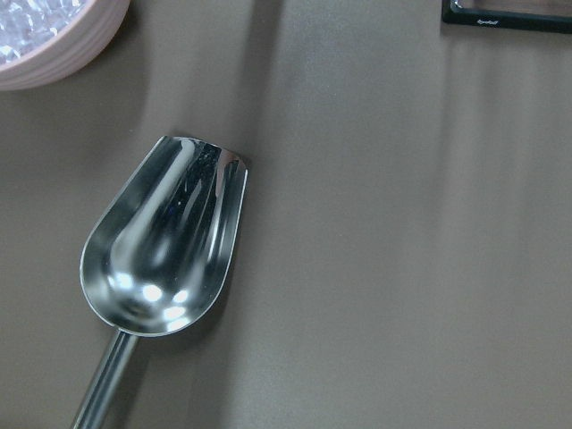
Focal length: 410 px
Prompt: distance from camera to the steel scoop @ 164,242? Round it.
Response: 12 in

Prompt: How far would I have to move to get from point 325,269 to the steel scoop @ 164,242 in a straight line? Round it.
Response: 5 in

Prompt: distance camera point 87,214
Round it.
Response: 13 in

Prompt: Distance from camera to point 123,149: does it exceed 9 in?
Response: yes

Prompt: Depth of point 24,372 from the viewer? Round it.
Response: 12 in

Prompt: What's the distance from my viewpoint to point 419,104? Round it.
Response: 13 in

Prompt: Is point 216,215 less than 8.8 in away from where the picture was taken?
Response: no

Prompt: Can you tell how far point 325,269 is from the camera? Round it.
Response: 13 in

